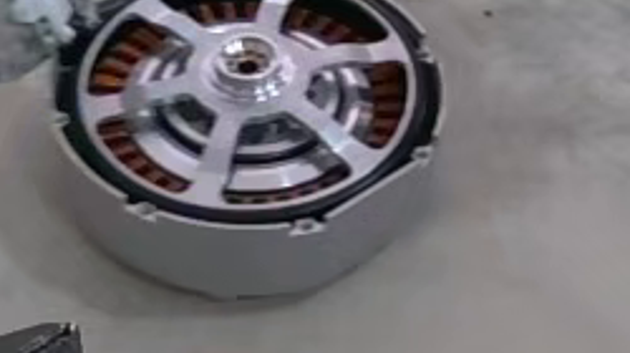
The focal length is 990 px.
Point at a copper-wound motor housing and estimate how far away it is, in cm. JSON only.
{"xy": [245, 223], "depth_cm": 21.3}
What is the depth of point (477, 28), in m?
0.29
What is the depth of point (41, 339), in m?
0.10
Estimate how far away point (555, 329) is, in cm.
23.1
